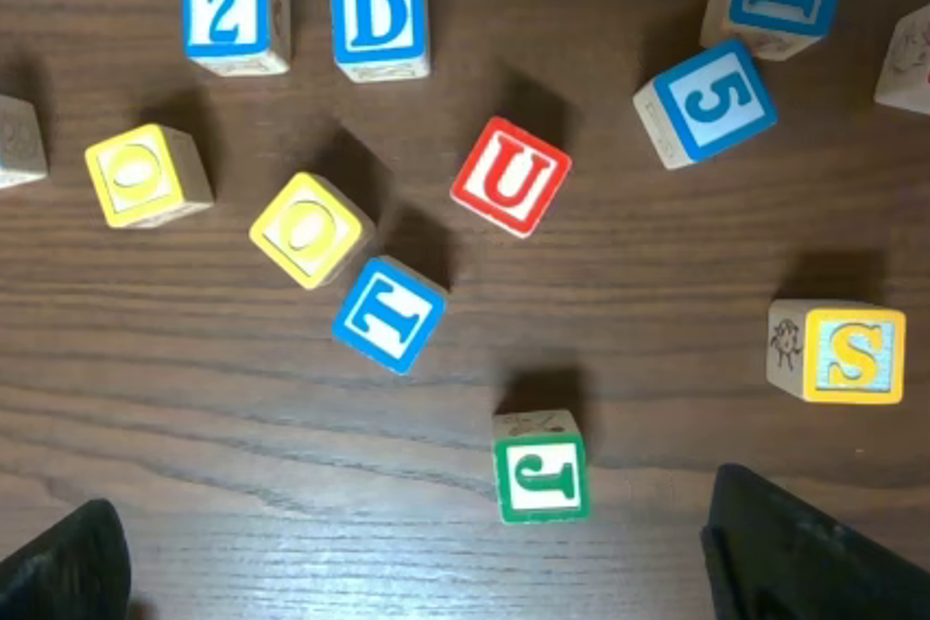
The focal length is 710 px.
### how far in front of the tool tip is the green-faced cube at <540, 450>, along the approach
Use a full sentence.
Moving straight along its axis, the tool tip reaches the level of the green-faced cube at <540, 450> after 121 mm.

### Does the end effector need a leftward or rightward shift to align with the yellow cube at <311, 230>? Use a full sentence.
With the gripper as reference, the yellow cube at <311, 230> sits to the left.

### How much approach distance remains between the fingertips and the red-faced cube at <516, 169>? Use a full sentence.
The forward distance from the fingertips along the approach axis to the red-faced cube at <516, 169> is 154 mm.

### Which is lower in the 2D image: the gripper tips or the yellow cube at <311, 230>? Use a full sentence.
In the 2D image, the gripper tips appear lower than the yellow cube at <311, 230>.

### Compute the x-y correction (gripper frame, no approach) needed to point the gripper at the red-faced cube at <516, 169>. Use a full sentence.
To face the red-faced cube at <516, 169> head-on, the hand should translate 38 mm right and 10 mm up.

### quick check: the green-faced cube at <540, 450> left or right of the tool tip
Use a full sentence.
Measured against the claw, the green-faced cube at <540, 450> lies right.

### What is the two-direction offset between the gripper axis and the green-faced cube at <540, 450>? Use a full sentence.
The sideways and vertical offset from the gripper's axis to the green-faced cube at <540, 450> is 48 mm right and 77 mm down.

